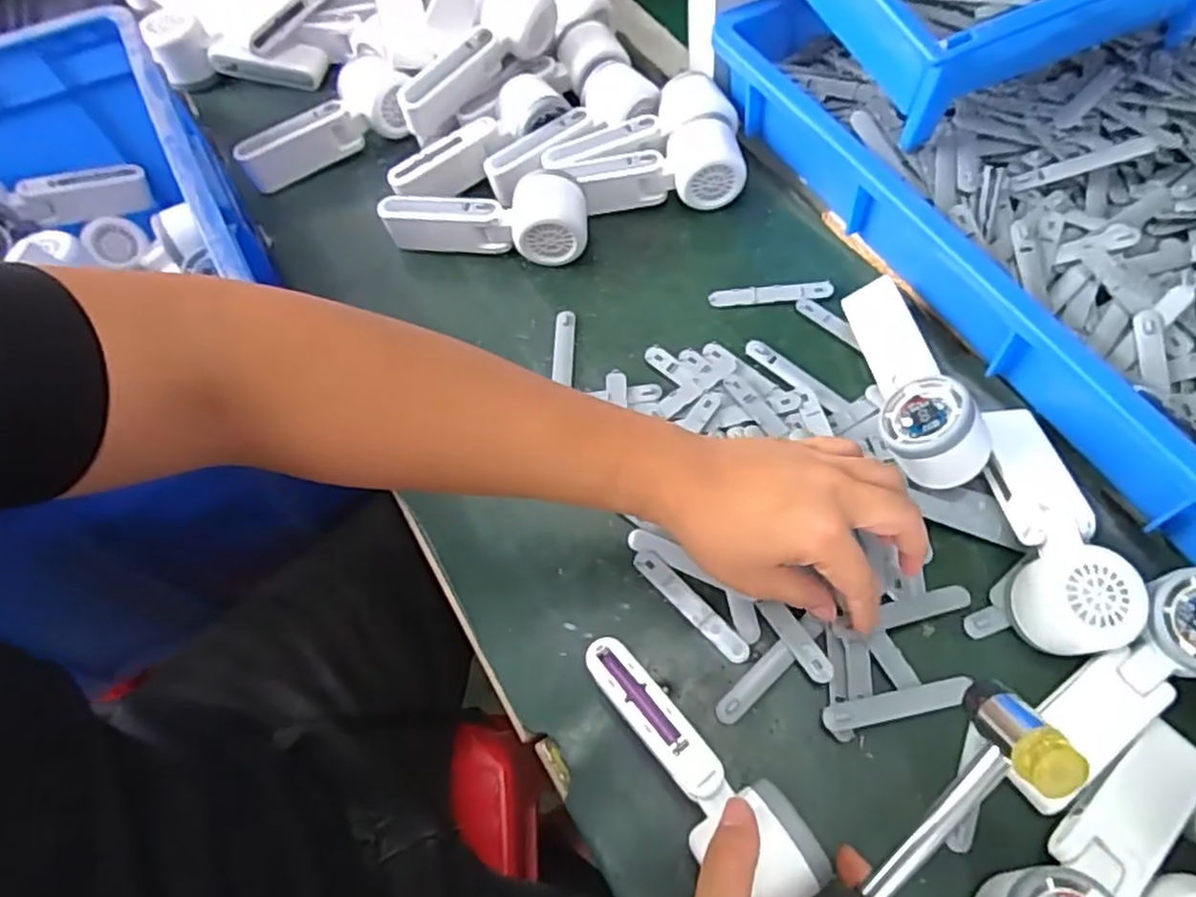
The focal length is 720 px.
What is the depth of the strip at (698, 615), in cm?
47.0
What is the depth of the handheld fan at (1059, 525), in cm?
45.4
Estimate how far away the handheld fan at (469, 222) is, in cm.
59.6
